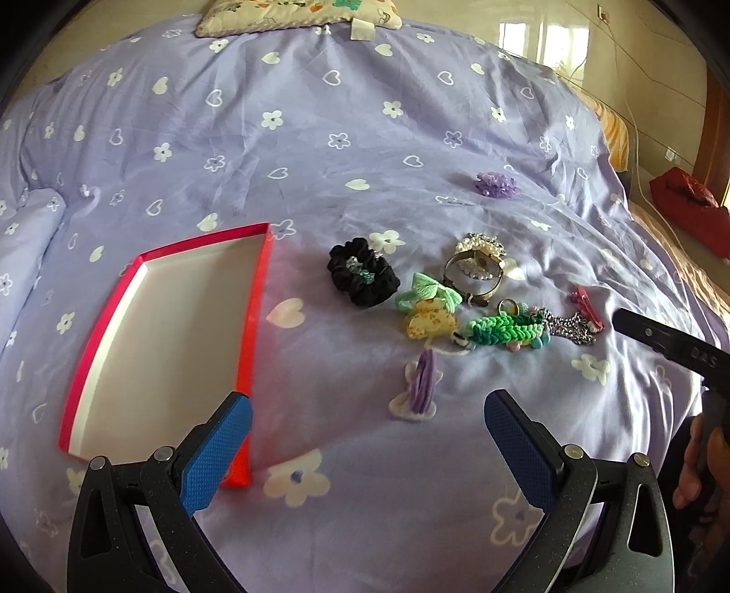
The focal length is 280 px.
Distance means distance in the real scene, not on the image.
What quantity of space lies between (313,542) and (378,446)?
0.07 metres

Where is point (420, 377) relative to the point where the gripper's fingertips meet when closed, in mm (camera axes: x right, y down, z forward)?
(35, 9, 53)

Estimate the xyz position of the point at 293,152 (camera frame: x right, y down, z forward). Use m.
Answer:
(-0.144, -0.302, 0.456)

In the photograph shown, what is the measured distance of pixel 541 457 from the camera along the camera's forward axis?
6.2cm

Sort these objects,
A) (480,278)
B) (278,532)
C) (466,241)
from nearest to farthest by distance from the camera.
(278,532) → (480,278) → (466,241)

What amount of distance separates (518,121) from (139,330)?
31.82 inches

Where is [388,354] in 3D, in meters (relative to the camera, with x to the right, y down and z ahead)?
(0.015, 0.032, 0.217)

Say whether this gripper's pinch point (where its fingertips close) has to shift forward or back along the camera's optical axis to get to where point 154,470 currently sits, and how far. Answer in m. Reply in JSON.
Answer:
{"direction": "back", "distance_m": 0.078}

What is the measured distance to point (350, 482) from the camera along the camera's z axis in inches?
5.55

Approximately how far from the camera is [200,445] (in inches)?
2.68

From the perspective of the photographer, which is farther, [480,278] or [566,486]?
[480,278]

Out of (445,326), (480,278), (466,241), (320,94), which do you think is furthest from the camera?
(320,94)

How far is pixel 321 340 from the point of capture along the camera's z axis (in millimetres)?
227

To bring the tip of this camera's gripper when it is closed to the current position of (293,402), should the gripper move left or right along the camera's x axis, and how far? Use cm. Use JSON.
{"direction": "left", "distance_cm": 5.4}

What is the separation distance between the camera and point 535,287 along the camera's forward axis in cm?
27.3

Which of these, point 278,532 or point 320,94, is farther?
point 320,94

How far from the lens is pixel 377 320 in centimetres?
24.3

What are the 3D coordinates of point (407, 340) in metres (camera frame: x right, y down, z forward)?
(0.031, 0.022, 0.227)

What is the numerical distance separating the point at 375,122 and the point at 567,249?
1.424ft

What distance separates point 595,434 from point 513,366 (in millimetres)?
96

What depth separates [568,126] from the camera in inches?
18.70

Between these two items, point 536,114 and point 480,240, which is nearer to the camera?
point 480,240

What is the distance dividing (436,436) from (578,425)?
4.49 inches

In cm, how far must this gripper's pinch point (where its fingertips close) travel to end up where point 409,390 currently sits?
6.4

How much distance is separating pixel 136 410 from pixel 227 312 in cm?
13.6

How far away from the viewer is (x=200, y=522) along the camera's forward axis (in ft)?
0.38

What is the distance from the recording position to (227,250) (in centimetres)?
32.5
